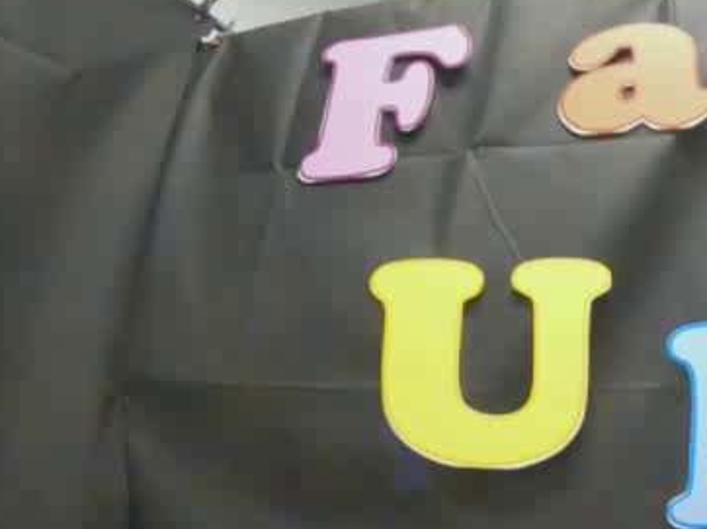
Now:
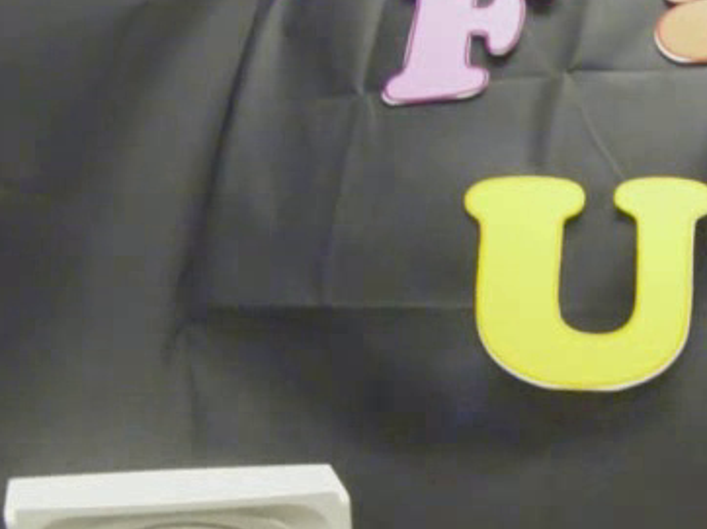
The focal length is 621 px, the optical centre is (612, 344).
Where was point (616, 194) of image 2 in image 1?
[513, 275]
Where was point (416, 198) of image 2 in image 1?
[329, 275]
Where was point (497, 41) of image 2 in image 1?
[405, 117]
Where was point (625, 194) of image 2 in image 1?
[523, 275]
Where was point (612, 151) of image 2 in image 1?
[511, 229]
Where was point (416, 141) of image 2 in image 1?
[329, 219]
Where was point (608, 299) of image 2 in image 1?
[506, 381]
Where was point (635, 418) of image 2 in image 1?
[539, 493]
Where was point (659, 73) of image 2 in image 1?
[560, 146]
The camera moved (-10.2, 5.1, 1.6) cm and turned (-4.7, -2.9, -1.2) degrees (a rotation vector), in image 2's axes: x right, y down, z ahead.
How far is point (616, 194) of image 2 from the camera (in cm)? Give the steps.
Same point in image 1: (513, 275)
Lens distortion: too large to triangulate
Depth ~ 88.0 cm
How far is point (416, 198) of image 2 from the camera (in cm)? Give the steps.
Same point in image 1: (329, 275)
Lens distortion: too large to triangulate
Depth ~ 90.7 cm
